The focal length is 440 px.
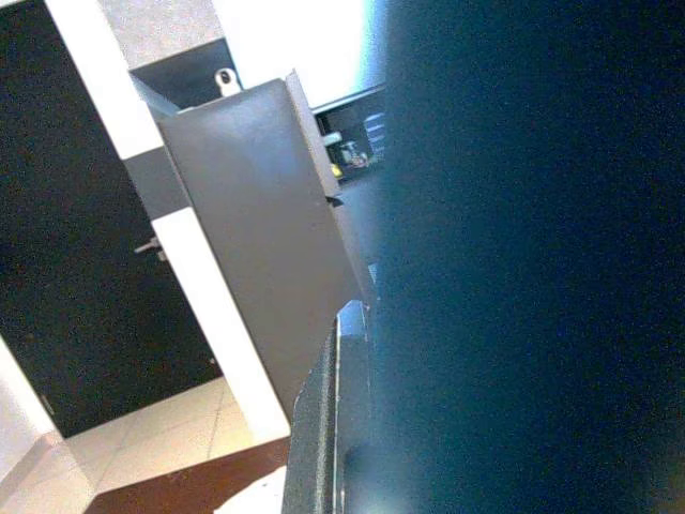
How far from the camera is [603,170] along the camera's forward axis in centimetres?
4.3

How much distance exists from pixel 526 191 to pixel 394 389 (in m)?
0.035

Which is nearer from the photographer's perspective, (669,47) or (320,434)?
(669,47)

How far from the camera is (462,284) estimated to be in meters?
0.052

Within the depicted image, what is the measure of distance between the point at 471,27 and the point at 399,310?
37mm

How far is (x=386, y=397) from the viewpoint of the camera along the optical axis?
0.068 metres

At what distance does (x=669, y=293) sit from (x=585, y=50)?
30mm

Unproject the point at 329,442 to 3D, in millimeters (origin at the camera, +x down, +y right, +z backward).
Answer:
(33, -3, -76)

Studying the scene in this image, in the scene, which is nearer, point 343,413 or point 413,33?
point 413,33

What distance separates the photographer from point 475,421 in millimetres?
54

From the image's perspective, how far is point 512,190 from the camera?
0.165 feet

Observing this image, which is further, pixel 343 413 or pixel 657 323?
pixel 343 413

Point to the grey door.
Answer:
(252, 214)

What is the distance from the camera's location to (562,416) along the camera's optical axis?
5.2 centimetres

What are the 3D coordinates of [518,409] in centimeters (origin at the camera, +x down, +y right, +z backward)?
(1.9, 2.1, -5.2)

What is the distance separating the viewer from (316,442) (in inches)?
3.07

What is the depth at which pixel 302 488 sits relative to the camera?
0.074m
